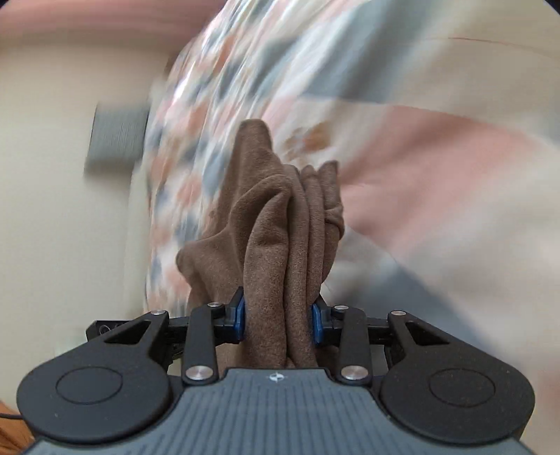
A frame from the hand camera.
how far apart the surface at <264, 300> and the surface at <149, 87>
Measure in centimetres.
Approximately 194.0 centimetres.
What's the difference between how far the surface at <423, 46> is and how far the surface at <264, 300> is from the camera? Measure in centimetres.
Approximately 4.3 centimetres.
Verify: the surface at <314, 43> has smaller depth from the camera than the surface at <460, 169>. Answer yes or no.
No.
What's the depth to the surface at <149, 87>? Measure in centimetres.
Approximately 143.5 centimetres.
